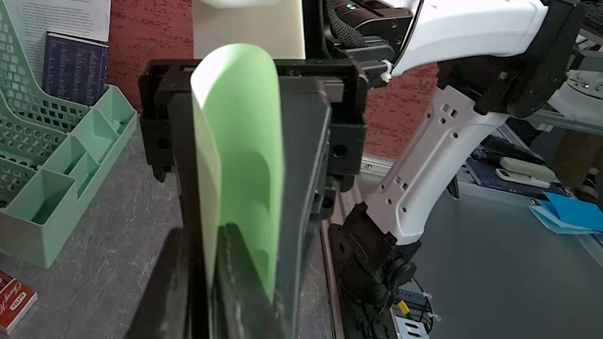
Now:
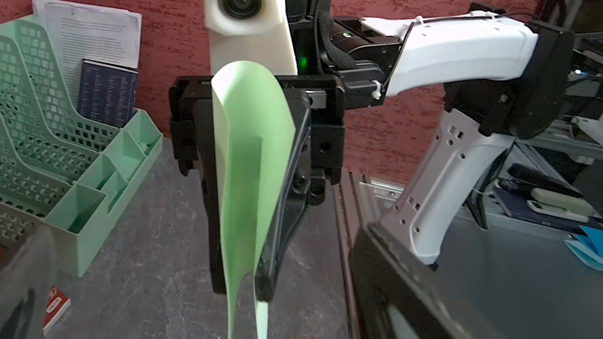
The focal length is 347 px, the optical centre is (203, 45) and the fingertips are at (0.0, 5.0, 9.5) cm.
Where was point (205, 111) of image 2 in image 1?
[186, 110]
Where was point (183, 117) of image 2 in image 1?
[158, 115]
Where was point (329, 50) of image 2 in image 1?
[335, 25]
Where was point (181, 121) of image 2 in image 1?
[155, 120]
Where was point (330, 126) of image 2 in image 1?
[348, 125]
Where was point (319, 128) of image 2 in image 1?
[334, 129]
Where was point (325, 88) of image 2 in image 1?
[342, 76]
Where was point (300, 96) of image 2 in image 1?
[316, 89]
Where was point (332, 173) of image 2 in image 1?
[342, 180]
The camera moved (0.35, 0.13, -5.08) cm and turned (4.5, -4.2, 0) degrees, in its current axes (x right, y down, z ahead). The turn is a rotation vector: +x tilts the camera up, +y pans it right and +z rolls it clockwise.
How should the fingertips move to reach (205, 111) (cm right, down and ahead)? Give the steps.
In image 1: (186, 110)
Lens distortion: small
With the camera's turn undone = (186, 110) rotated by (-4.5, 4.2, 0) degrees = (211, 139)
Parallax in y = 139 - 111 = 28 px
Pixels from centre = 139 - 45 = 94 px
Depth = (focal length × move down - pixels from centre × move ahead) / parallax = (347 × 0.13 - 94 × (-5.08)) / 28 = (45.11 - (-477.52)) / 28 = 522.63 / 28 = 18.7 cm
Right of the camera ≈ 0.1 cm
Down from the camera ≈ 3.3 cm
From the fingertips = (right, down, depth) - fingertips = (0.1, 3.3, 18.7) - (0.0, 5.0, 9.5) = (0.1, -1.7, 9.2) cm
Between the fingers? no
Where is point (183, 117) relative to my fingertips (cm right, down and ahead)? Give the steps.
In image 1: (158, 115)
Lens distortion: small
With the camera's turn undone = (158, 115) rotated by (-4.5, 4.2, 0) degrees = (183, 143)
Parallax in y = 143 - 117 = 26 px
Pixels from centre = 143 - 45 = 98 px
Depth = (focal length × move down - pixels from centre × move ahead) / parallax = (347 × 0.13 - 98 × (-5.08)) / 26 = (45.11 - (-497.84)) / 26 = 542.95 / 26 = 20.9 cm
Right of the camera ≈ -1.3 cm
Down from the camera ≈ 4.1 cm
From the fingertips = (right, down, depth) - fingertips = (-1.3, 4.1, 20.9) - (0.0, 5.0, 9.5) = (-1.3, -0.9, 11.4) cm
Between the fingers? no
